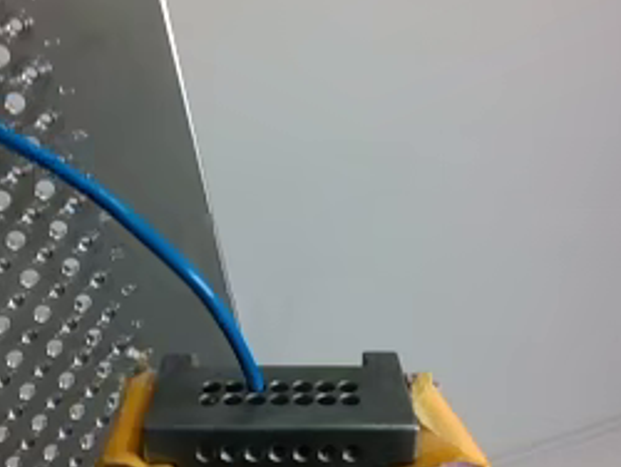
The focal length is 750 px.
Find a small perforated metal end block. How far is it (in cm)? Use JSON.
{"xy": [326, 426], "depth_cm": 11.0}
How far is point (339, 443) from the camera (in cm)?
11.0
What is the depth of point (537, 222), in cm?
120.9
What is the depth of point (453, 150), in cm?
111.1
